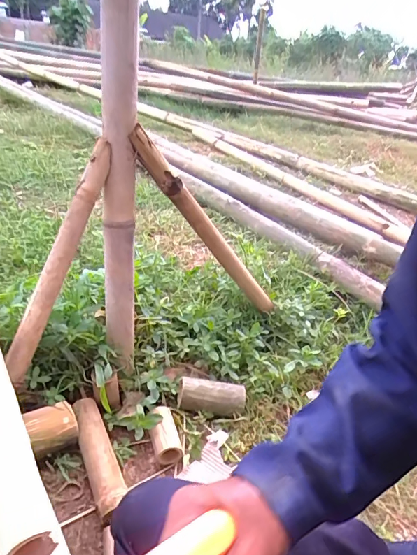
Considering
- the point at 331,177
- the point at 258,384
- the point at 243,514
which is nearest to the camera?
the point at 243,514

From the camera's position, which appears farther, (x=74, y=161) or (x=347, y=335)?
(x=74, y=161)

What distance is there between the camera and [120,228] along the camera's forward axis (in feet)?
2.345

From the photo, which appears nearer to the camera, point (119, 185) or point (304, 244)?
point (119, 185)

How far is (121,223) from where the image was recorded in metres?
0.710

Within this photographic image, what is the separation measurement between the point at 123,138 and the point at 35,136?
62.92 inches

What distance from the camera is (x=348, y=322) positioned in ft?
3.767

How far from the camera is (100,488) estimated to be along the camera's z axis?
2.139 ft

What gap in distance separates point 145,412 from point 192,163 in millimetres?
1299

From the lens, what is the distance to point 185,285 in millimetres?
1089

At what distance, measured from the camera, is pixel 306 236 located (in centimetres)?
146.9

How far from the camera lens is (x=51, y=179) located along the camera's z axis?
158.9cm

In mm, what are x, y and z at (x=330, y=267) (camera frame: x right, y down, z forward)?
(374, -31, 1254)

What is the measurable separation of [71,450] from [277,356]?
491mm

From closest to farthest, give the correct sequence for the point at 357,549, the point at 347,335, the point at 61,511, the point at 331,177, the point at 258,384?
the point at 357,549 → the point at 61,511 → the point at 258,384 → the point at 347,335 → the point at 331,177

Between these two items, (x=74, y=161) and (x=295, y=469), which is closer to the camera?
(x=295, y=469)

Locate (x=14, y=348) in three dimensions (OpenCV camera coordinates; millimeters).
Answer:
(-314, 115, 663)

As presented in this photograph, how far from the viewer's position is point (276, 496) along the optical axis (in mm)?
301

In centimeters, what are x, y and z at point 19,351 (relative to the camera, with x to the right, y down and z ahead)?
(-30.7, 12.0, 66.7)

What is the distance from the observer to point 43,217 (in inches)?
51.85

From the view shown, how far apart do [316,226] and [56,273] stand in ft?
3.511

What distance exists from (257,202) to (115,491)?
1196 mm

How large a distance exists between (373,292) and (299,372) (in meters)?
0.390
